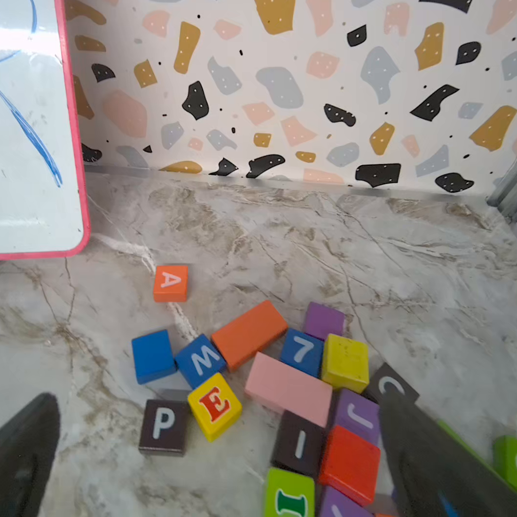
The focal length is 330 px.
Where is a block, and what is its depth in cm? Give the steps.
Position in the image: (170, 282)
Endpoints: (171, 265), (171, 301)
Apparent span = 301 − 265 = 36 px
Actual span ≈ 3.2 cm
Depth = focal length × actual span ÷ apparent span = 330 × 3.2 ÷ 36 = 29.3 cm
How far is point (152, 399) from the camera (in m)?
0.234
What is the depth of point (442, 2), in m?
0.306
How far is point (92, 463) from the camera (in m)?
0.221
